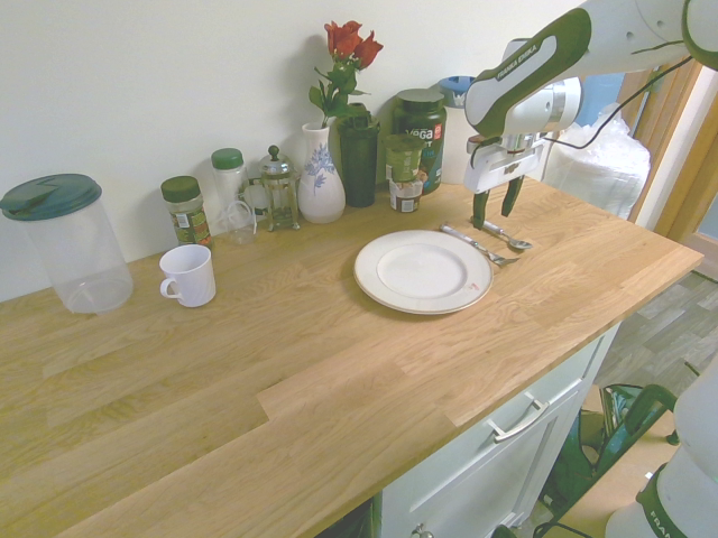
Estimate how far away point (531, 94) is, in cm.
59.3
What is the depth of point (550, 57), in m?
0.529
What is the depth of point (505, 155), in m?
0.816
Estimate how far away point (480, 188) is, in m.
0.821
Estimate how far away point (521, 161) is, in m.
0.859
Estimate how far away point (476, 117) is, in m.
0.677
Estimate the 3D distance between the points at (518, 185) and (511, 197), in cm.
2.9
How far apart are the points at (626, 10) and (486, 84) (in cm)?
21.2
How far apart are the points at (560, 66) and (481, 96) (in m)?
0.145
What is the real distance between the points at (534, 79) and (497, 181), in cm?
29.5
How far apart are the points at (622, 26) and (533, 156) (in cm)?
41.9
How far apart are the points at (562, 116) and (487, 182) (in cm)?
18.1
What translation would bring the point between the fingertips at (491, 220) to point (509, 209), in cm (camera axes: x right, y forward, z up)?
3.9, 0.2, 2.4
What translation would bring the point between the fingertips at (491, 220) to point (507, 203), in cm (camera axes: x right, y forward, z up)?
3.4, 0.1, 3.6
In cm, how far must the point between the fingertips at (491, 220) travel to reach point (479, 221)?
5.3
